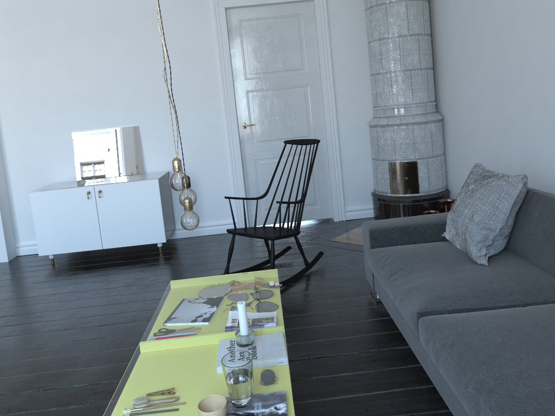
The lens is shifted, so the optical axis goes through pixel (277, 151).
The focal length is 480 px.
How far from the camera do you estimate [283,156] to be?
514 cm

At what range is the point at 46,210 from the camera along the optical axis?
447cm

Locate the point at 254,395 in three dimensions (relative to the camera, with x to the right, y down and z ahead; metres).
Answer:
(-0.47, 4.95, 9.68)

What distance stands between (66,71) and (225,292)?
226 inches

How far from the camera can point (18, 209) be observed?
5.02 meters

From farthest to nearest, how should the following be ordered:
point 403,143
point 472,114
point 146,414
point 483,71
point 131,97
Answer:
1. point 146,414
2. point 131,97
3. point 403,143
4. point 472,114
5. point 483,71

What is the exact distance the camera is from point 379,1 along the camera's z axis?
4.43 m

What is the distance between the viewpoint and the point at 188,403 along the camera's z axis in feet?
29.3

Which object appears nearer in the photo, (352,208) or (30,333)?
(30,333)

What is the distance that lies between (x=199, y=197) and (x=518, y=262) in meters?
3.34

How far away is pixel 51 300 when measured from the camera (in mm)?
3660

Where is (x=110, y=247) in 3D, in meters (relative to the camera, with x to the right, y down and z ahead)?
(-1.58, 0.91, 4.53)

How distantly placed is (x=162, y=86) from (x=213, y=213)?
1441mm

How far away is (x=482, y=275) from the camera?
2.32 meters

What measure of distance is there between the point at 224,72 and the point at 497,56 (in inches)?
103

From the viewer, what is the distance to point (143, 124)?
4.99 metres

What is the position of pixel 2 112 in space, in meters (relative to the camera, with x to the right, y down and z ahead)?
(-2.83, -0.39, 4.92)

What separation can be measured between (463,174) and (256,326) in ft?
22.3

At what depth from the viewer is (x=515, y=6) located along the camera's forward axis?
3.16 metres

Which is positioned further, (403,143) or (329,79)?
(329,79)

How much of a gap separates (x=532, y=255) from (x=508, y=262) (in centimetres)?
12

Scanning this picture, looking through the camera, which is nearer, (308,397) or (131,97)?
(308,397)

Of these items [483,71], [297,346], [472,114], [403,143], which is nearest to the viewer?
[297,346]
